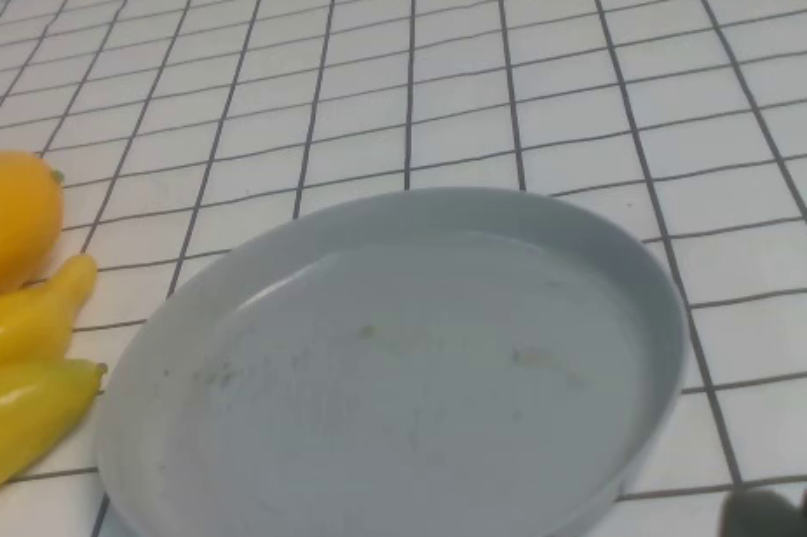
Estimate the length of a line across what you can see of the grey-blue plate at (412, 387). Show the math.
True size ≈ 19.0 cm
Edges: (98, 447), (685, 354)
Size in pixels = √((685 - 98)² + (447 - 354)²) = 594 px
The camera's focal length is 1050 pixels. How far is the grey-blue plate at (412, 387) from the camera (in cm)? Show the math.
Depth = focal length × true size / size in pixels = 1050 × 19.0 / 594 = 33.6 cm
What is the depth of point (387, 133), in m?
0.50
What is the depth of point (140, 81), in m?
0.60
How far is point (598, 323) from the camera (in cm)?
36.2
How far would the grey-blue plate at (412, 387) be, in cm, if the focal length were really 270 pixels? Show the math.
Depth = focal length × true size / size in pixels = 270 × 19.0 / 594 = 8.6 cm
